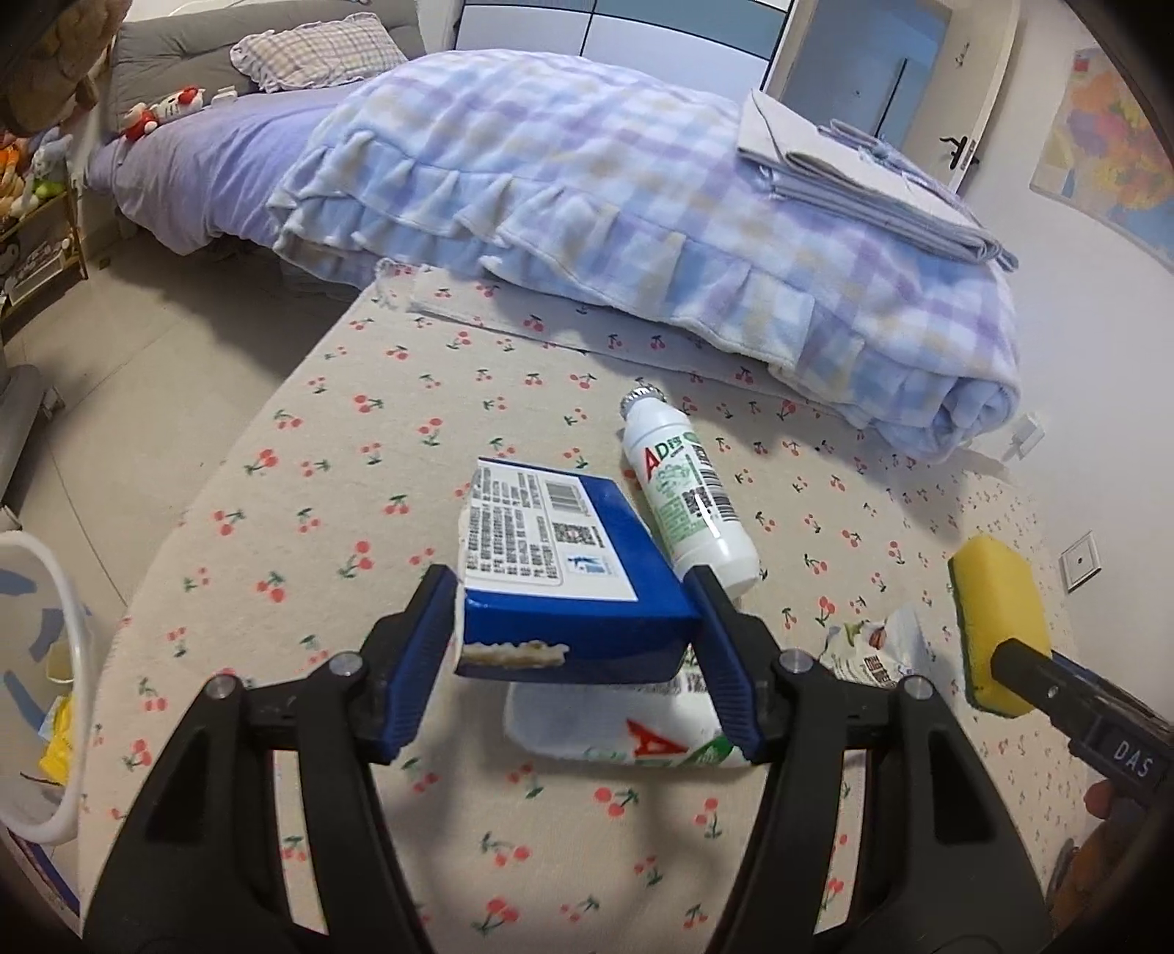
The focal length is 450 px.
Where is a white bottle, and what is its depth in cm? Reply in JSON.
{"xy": [698, 525], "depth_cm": 18.4}
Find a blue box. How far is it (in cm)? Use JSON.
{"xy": [572, 594], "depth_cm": 10.3}
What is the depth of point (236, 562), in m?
0.152
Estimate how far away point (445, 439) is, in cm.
22.1
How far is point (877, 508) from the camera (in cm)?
26.9
